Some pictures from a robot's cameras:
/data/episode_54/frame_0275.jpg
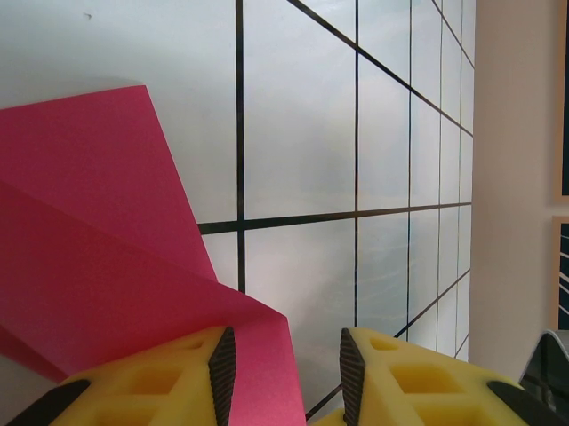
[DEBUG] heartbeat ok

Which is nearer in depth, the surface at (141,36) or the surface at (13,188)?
The surface at (13,188)
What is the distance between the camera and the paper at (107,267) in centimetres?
About 8.8 centimeters
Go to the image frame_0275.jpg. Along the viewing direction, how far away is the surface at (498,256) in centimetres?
About 57.7 centimeters
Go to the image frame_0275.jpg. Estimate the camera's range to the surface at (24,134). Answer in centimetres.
About 7.9 centimeters
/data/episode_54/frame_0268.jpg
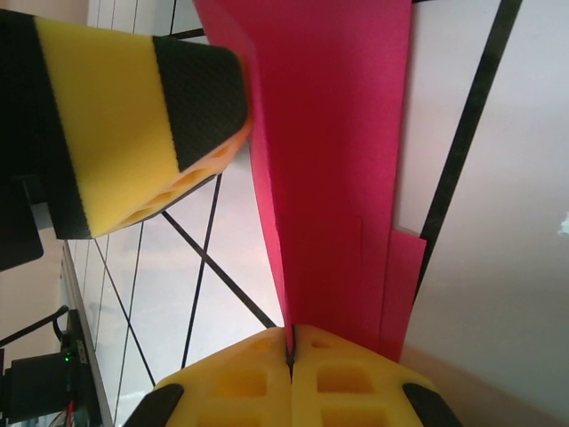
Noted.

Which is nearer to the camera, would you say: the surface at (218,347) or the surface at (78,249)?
The surface at (218,347)
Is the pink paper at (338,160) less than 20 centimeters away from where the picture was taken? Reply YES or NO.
YES
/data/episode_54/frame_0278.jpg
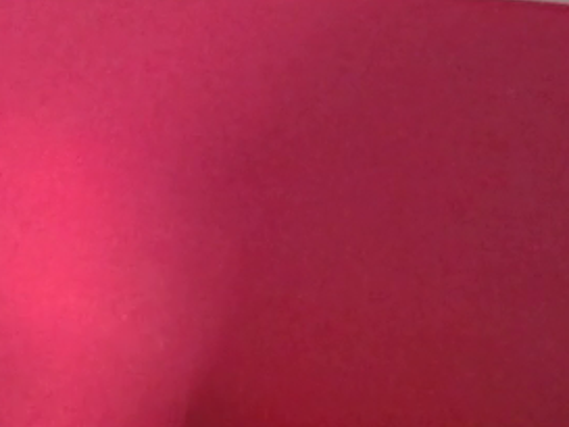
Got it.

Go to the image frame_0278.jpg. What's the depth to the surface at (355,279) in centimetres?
About 7.9 centimeters
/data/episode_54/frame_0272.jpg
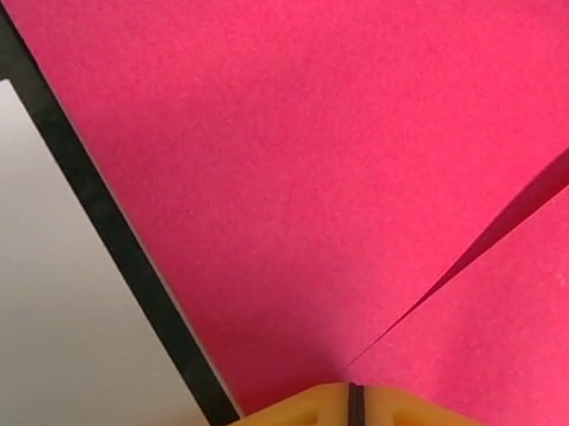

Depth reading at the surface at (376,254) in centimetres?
About 10.0 centimeters
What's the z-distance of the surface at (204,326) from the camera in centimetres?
About 9.1 centimeters
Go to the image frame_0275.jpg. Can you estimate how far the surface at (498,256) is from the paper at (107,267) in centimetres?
About 63.6 centimeters
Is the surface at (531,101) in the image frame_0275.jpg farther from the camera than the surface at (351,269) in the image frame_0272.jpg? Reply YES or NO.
YES
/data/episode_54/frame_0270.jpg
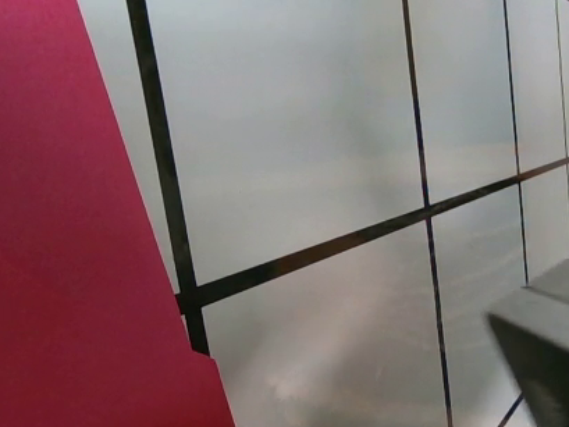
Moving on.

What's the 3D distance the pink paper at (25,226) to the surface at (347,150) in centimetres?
About 8.4 centimeters
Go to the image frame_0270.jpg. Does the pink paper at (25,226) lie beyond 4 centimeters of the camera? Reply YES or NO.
YES
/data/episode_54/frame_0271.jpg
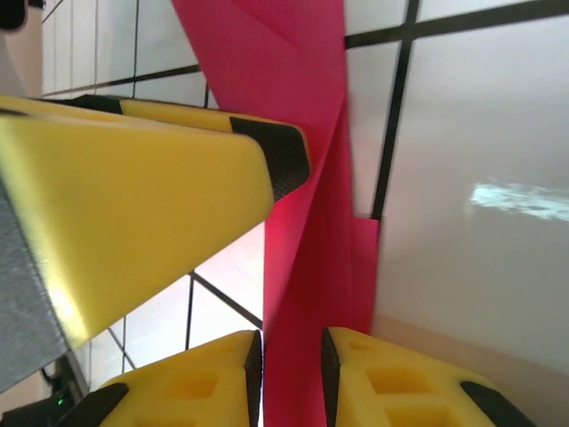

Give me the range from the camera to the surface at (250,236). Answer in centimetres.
About 14.0 centimeters
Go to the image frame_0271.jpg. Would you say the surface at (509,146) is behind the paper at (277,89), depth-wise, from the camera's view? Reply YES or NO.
NO
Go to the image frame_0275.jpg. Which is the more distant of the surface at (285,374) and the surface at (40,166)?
The surface at (285,374)
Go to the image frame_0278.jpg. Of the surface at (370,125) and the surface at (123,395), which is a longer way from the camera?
The surface at (123,395)
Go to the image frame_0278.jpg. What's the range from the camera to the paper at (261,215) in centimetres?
About 8.2 centimeters
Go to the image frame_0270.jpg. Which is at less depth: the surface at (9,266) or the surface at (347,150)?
The surface at (9,266)
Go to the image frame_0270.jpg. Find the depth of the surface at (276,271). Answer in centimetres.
About 11.8 centimeters
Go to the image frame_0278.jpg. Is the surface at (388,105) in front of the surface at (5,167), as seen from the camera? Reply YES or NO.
YES
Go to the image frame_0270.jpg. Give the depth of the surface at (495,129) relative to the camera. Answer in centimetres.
About 22.8 centimeters
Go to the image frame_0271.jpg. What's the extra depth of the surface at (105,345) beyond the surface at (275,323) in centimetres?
About 19.6 centimeters
